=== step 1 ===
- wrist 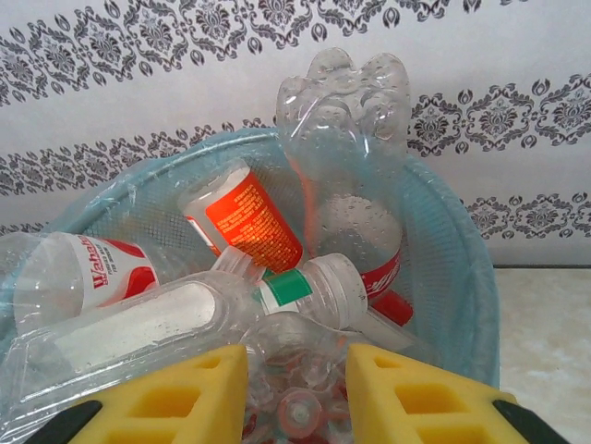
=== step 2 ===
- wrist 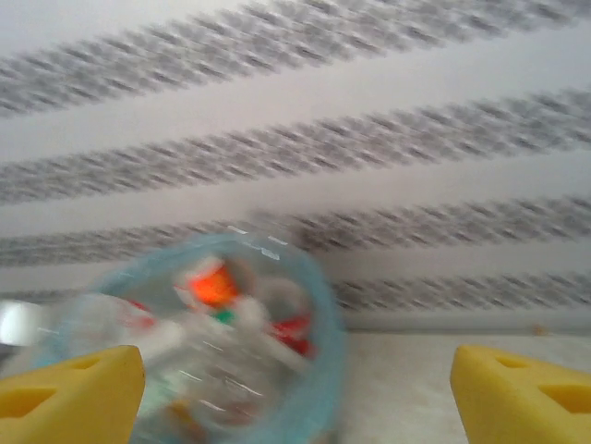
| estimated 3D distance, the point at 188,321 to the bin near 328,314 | 144 mm. |
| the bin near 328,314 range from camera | 313 mm. |
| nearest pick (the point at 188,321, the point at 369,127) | The point at 188,321. |
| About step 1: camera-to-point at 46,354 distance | 178 mm. |
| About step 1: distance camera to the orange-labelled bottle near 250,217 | 243 mm. |
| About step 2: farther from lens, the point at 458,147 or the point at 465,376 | The point at 458,147. |
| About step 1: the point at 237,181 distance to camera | 242 mm. |
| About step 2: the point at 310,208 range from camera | 521 mm. |
